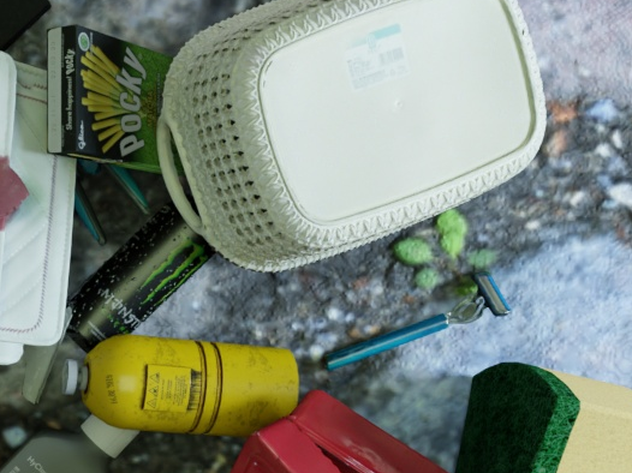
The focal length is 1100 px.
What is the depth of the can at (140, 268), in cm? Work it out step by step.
Edges: (72, 340), (189, 228)
Actual size ~ 12.1 cm
Size in the image = sqrt((189 - 72)**2 + (340 - 228)**2) = 162 px
Distance = focal length * actual size / size in the image = 1100 * 12.1 / 162 = 82.2 cm
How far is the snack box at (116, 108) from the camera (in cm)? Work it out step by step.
Edges: (109, 36), (109, 163)
Actual size ~ 9.0 cm
Size in the image = 163 - 36 = 127 px
Distance = focal length * actual size / size in the image = 1100 * 9.0 / 127 = 78.0 cm
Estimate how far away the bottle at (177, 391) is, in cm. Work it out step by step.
Edges: (84, 378), (299, 397)
Actual size ~ 15.7 cm
Size in the image = sqrt((299 - 84)**2 + (397 - 378)**2) = 216 px
Distance = focal length * actual size / size in the image = 1100 * 15.7 / 216 = 80.0 cm
